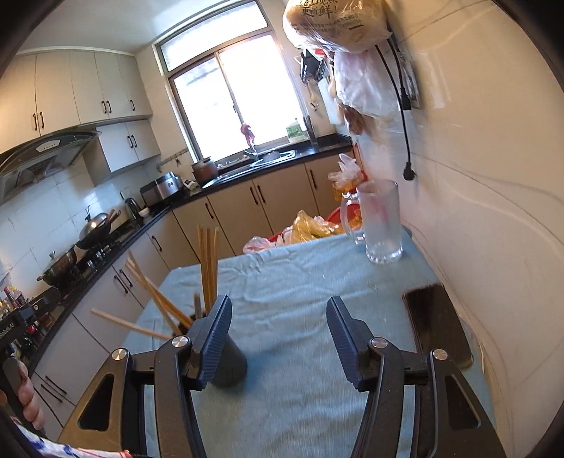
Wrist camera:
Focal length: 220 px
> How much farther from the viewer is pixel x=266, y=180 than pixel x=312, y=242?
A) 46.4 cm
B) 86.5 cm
B
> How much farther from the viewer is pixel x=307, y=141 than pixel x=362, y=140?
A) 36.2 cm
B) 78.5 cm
B
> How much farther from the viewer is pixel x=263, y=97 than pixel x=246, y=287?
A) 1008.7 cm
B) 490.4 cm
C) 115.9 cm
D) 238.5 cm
C
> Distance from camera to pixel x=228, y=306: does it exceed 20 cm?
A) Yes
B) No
B
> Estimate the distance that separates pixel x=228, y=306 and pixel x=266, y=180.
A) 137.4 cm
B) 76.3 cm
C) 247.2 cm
A
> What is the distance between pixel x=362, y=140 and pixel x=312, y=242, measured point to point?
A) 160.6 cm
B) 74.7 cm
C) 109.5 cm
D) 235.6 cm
B
